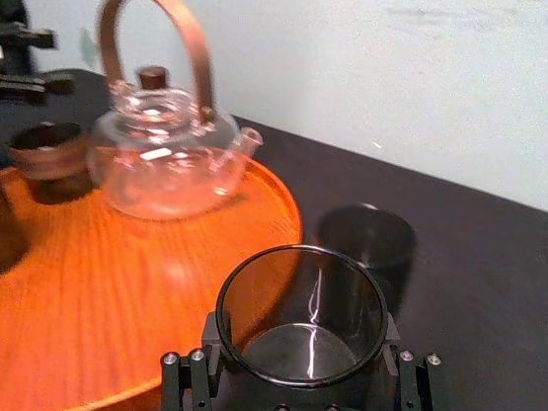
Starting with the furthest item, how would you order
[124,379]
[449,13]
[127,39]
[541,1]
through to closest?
[127,39], [449,13], [541,1], [124,379]

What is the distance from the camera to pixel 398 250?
0.873ft

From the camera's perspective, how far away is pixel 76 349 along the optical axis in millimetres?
242

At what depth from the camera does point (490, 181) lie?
40.0 cm

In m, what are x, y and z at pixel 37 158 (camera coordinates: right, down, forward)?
(-0.213, -0.042, 0.353)

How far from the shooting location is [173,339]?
0.811ft

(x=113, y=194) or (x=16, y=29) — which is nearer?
(x=113, y=194)

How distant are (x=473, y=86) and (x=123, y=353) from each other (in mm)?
378

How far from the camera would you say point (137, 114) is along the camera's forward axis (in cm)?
33.0

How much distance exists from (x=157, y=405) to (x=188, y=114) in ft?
0.724

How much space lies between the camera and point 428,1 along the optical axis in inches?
14.45

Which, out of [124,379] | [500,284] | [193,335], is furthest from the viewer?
[500,284]

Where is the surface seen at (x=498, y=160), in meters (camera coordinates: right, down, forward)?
(0.228, -0.046, 0.386)

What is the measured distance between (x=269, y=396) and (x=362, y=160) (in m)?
0.352

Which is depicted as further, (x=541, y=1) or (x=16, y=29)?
(x=16, y=29)

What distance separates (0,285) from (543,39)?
1.575 ft

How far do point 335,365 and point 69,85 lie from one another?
339mm

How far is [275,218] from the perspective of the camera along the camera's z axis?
1.167 feet

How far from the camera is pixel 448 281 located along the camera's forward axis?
29.0 centimetres

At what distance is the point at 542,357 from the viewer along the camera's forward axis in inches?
9.16

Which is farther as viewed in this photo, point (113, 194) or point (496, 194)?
point (496, 194)

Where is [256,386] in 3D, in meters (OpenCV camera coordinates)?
(-0.007, 0.070, 0.150)

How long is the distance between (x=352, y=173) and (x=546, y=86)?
19.5 centimetres
